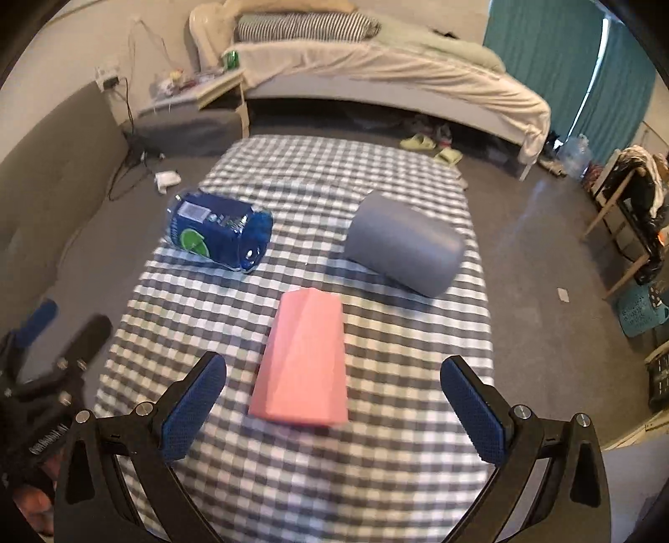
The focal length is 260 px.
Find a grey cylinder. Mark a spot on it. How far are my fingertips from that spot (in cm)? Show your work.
Where the fingertips would meet: at (336, 351), depth ≈ 12.9 cm
Grey cylinder: at (404, 251), depth ≈ 21.1 cm
Forward = object depth - fingertip depth = 21.1 - 12.9 = 8.2 cm
Right of the fingertips ≈ 5.7 cm
Down from the fingertips ≈ -6.1 cm
Total distance = sqrt(forward^2 + right^2 + down^2) = sqrt(8.2^2 + 5.7^2 + (-6.1)^2) = 11.7 cm
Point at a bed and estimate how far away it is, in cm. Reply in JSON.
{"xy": [376, 71], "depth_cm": 100.7}
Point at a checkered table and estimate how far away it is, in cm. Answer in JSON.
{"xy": [376, 480], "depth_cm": 16.0}
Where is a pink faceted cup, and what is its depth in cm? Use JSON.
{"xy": [305, 357], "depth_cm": 16.2}
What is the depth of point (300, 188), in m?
0.327
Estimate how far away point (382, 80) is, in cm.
103.9
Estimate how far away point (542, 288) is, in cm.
87.7
